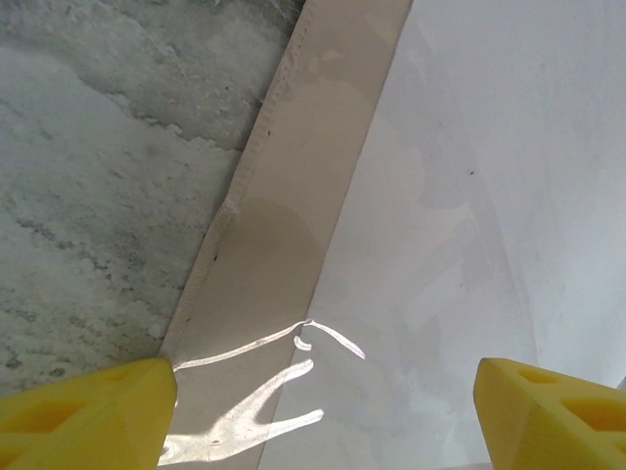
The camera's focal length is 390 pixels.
Has the point at (454, 308) got more than 0.2 m of space between it and the camera? Format: JSON
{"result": false}
Has the point at (403, 443) got more than 0.065 m of space between it and the camera? Format: JSON
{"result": true}
Has the point at (395, 421) got more than 0.06 m of space between it and the camera? Format: JSON
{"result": true}
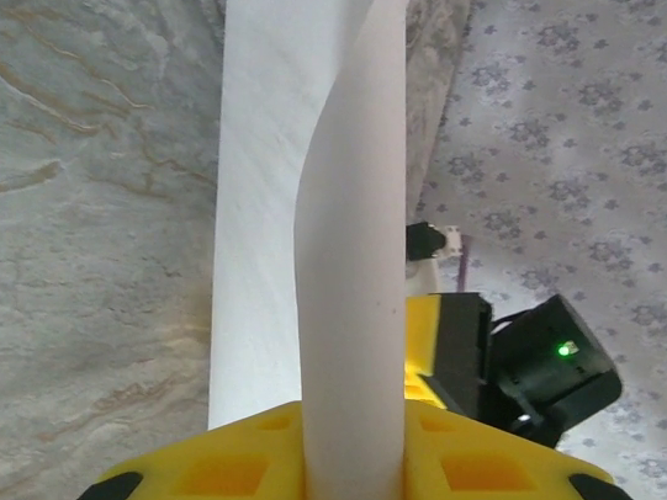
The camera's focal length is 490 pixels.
Has the point at (20, 253) got more than 0.1 m of space between it and the camera? Format: JSON
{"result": true}
Has the point at (440, 266) got more than 0.38 m of space between it and the camera? Format: JSON
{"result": true}
Has the point at (491, 271) got more than 1 m of space between it and the camera? Format: JSON
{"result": false}
